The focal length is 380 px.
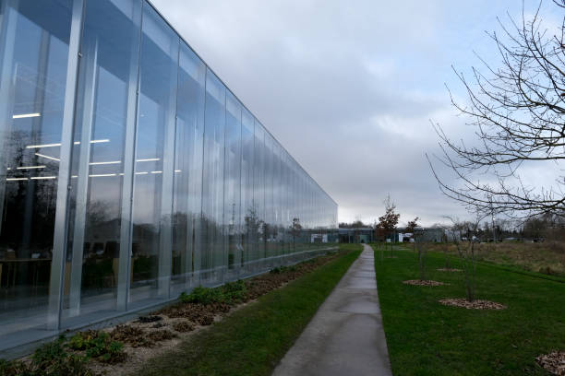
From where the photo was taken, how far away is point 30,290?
5934mm

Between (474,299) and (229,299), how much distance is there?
289 inches

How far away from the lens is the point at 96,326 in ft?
22.2

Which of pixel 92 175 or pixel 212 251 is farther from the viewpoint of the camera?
pixel 212 251

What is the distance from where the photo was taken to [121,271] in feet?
25.5

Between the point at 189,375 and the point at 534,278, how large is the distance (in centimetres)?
1909

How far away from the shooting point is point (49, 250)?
20.2 feet

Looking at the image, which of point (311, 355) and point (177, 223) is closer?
point (311, 355)

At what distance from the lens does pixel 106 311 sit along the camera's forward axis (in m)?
7.38

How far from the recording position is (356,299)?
39.3 ft

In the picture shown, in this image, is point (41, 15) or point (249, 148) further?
point (249, 148)

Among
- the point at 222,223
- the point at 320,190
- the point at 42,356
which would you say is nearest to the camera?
the point at 42,356

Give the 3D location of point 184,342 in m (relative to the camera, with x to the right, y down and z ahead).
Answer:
(-1.60, 2.52, 6.23)

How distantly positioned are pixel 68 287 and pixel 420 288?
1182 centimetres

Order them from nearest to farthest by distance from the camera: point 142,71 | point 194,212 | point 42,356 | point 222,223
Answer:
point 42,356, point 142,71, point 194,212, point 222,223

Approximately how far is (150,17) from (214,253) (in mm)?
7161

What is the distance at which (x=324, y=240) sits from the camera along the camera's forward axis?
4134 centimetres

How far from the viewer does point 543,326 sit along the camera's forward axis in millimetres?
8375

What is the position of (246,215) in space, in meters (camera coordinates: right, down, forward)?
(-1.51, 1.16, 16.31)

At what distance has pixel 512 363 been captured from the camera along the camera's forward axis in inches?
235

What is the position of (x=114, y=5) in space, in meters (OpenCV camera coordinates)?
(-3.36, -3.66, 7.68)

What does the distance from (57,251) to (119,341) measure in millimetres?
1803

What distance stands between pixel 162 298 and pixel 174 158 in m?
3.54
